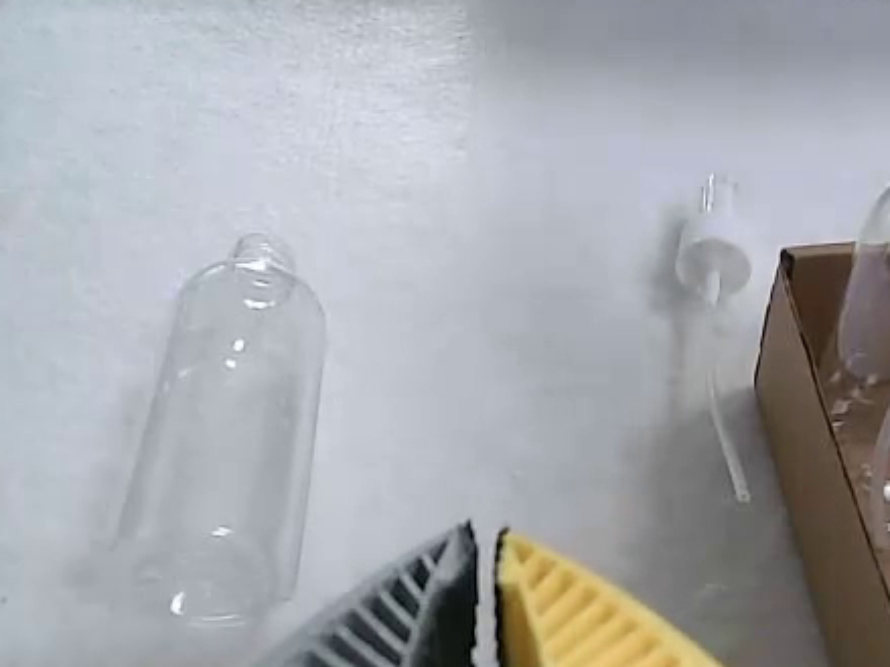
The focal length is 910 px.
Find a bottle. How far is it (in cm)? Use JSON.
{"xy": [211, 522], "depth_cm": 23.9}
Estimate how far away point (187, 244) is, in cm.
31.5
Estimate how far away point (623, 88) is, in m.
0.376
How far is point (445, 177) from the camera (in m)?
0.338
